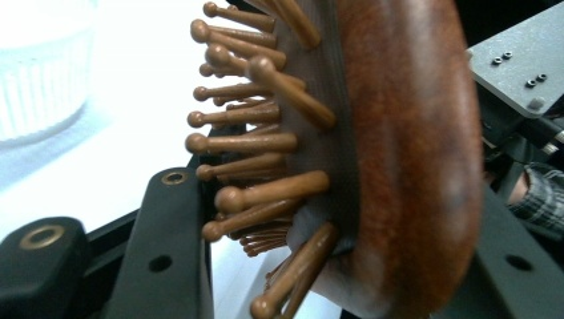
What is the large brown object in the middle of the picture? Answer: It is a wooden hairbrush.
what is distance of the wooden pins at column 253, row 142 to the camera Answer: 3.1 inches.
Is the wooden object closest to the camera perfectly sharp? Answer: No, it looks somewhat blurry.
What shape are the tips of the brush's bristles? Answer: Rounded, like small balls
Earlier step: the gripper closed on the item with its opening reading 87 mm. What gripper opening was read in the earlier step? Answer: 87 mm
